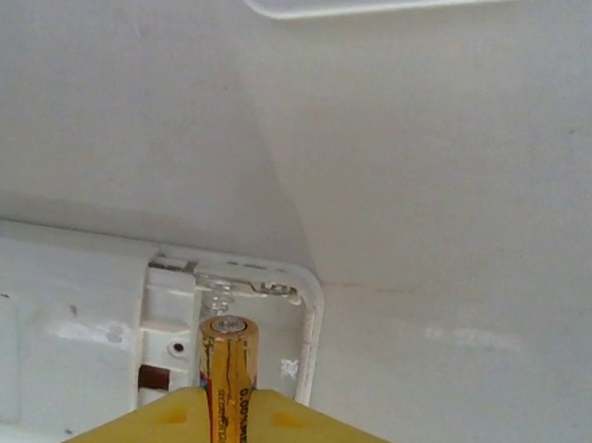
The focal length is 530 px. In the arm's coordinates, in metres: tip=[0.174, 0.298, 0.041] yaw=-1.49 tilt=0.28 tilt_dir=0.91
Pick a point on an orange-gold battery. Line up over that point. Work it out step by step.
Orange-gold battery: pixel (229, 336)
Going straight down, the gripper lands at: (251, 363)
Gap right in the image ≈ -0.001 m
Gap up in the image ≈ 0.016 m
Image right, in the arm's axes = (cos(yaw), sin(yaw)) = (cos(-1.49), sin(-1.49)) = (0.081, -0.997)
Image up, in the arm's axes = (-sin(yaw), cos(yaw)) = (0.997, 0.081)
Move = gap right · image right + gap up · image up = -0.001 · (0.081, -0.997) + 0.016 · (0.997, 0.081) = (0.016, 0.002) m
Goal = tip + move = (0.174, 0.298) + (0.016, 0.002) = (0.190, 0.300) m
Distance to move = √(0.016² + 0.002²) = 0.016 m
Already lined up (within 0.02 m)? 0.016 < 0.02, so yes
